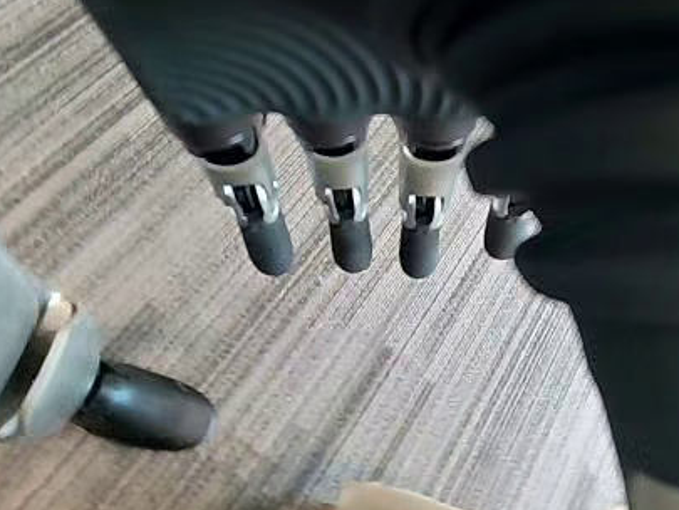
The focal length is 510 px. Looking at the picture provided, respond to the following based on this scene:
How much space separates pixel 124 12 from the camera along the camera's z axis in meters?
0.079

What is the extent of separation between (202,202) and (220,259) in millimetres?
63

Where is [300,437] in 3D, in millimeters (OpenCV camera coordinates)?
(-40, 186, 503)

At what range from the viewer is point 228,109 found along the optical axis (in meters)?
0.098

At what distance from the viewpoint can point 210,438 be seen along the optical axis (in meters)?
0.482

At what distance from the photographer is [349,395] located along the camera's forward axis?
531mm

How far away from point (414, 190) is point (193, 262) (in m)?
0.410

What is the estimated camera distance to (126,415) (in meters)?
0.430

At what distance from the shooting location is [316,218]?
1.918ft

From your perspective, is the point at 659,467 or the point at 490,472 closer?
the point at 659,467

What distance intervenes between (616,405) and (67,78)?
60.7 centimetres

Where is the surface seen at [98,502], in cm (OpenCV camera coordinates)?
(-21.0, 21.7, 44.4)

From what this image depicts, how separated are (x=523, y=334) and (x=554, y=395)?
0.087m

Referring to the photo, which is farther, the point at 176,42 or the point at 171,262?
the point at 171,262

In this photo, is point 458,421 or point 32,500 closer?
point 32,500

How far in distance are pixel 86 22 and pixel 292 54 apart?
0.594m

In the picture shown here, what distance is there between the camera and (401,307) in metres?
0.583

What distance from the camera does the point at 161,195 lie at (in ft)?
1.783

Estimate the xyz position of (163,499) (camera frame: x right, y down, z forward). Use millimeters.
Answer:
(-159, 222, 456)

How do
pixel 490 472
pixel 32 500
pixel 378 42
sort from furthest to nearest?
1. pixel 490 472
2. pixel 32 500
3. pixel 378 42

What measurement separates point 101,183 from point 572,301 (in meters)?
0.537

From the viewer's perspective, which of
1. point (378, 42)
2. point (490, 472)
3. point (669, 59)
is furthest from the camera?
point (490, 472)

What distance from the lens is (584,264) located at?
60 mm
